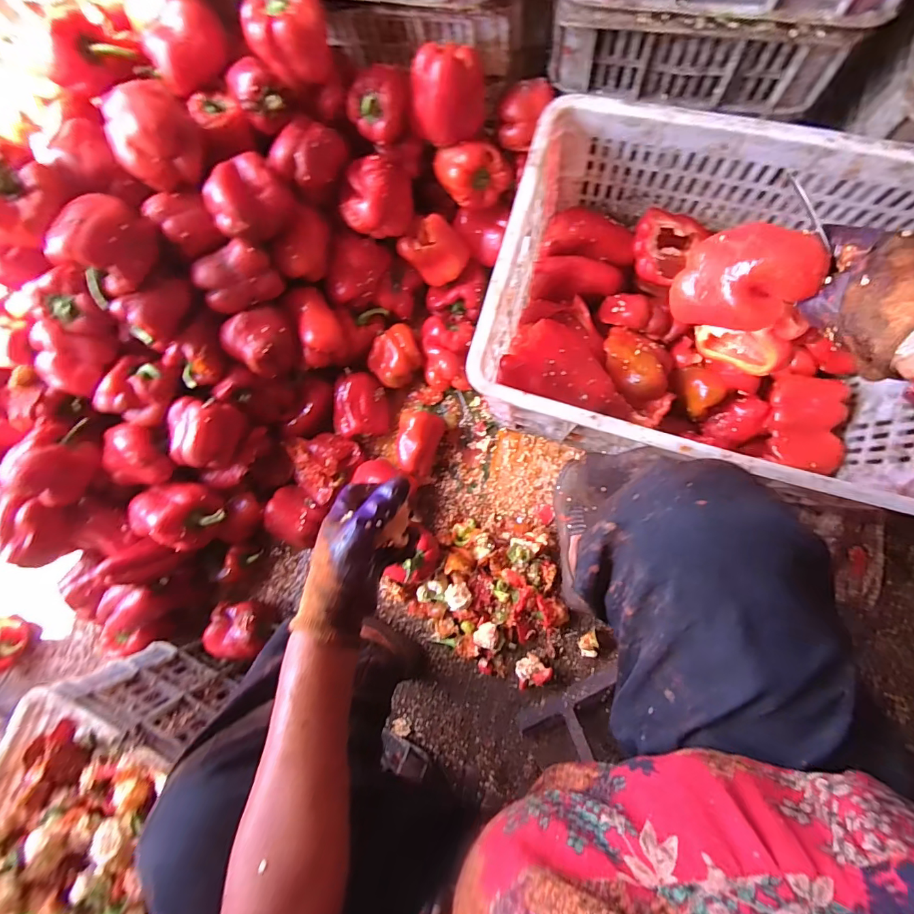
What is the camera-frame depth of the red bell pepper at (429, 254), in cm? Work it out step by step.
Edges: (413, 226), (459, 277)
Real size across the line of sight ≈ 10.8 cm
Size in the image = sqrt((459 - 413)^2 + (277 - 226)^2) = 69 px
Focal length ≈ 450 px
Depth = focal length * real size / size in the image = 450 * 10.8 / 69 = 70.4 cm
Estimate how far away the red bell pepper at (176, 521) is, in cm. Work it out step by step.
Edges: (126, 515), (226, 515)
Real size across the line of sight ≈ 15.2 cm
Size in the image = 226 - 126 = 100 px
Depth = focal length * real size / size in the image = 450 * 15.2 / 100 = 68.4 cm
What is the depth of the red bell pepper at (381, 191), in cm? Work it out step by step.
Edges: (376, 154), (376, 239)
Real size across the line of sight ≈ 12.7 cm
Size in the image = 239 - 154 = 85 px
Depth = focal length * real size / size in the image = 450 * 12.7 / 85 = 67.2 cm
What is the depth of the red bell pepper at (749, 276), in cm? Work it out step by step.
Edges: (675, 276), (827, 276)
Real size across the line of sight ≈ 12.7 cm
Size in the image = 827 - 675 = 152 px
Depth = focal length * real size / size in the image = 450 * 12.7 / 152 = 37.6 cm
